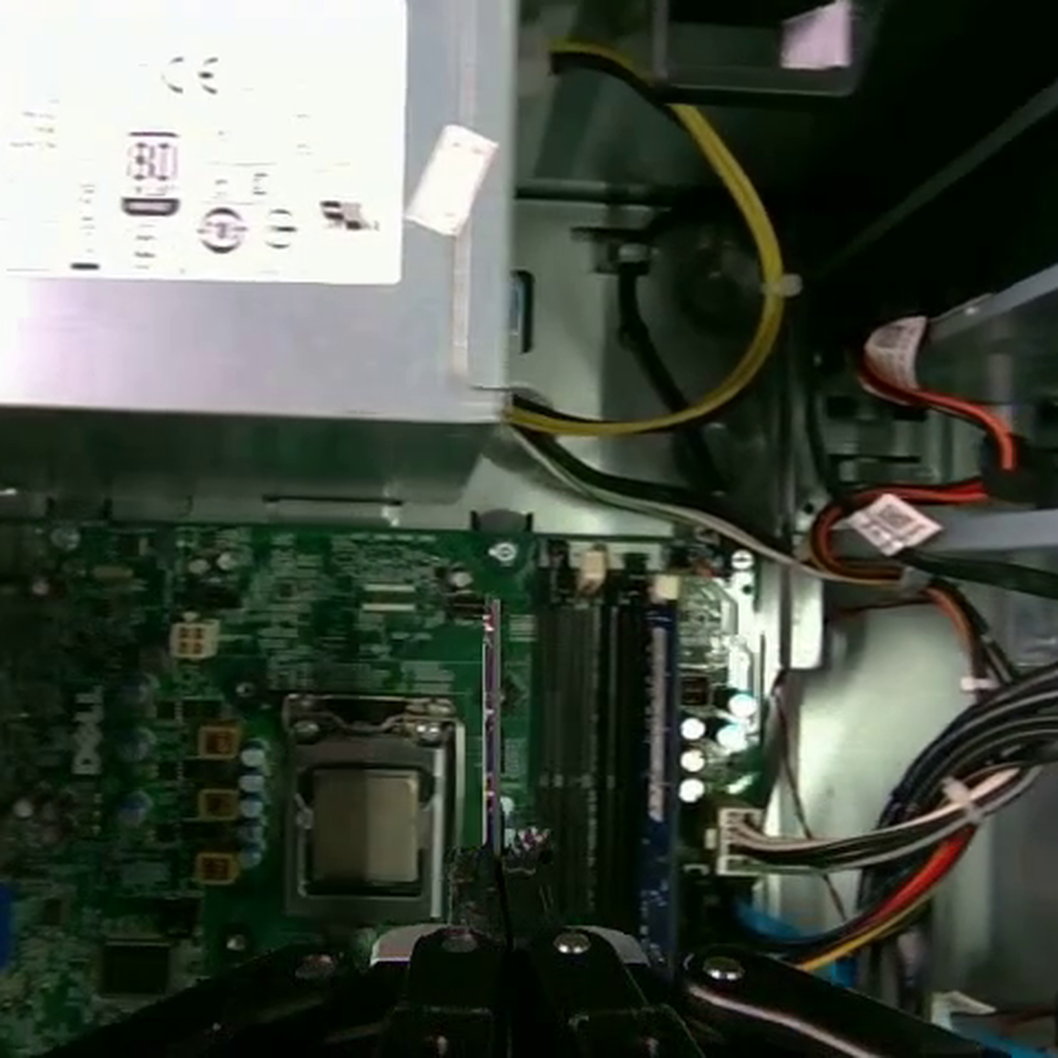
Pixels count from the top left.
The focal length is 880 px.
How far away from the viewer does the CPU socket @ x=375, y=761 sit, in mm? 256 mm.
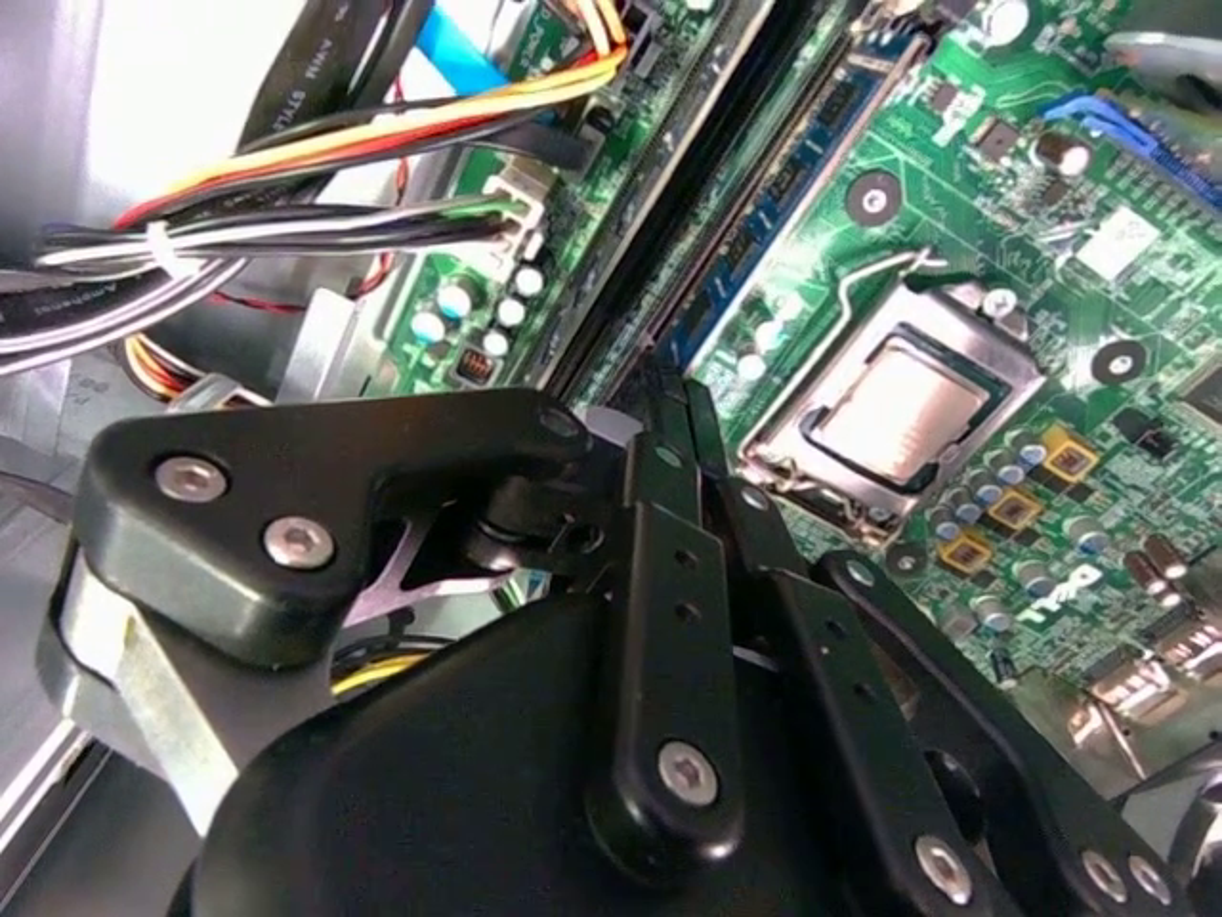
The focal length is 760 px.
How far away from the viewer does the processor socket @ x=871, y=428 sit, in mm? 188 mm.
